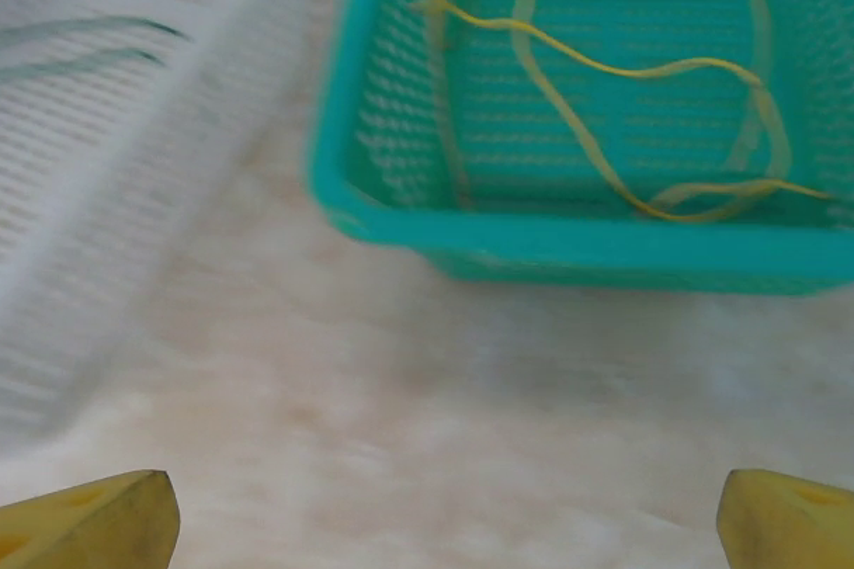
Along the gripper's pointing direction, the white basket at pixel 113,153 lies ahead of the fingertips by 26 centimetres.
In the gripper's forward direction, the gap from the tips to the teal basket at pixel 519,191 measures 23 centimetres.
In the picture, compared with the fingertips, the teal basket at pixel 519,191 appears higher.
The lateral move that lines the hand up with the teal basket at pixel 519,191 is 4 centimetres right.
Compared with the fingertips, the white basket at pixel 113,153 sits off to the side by 20 centimetres left.
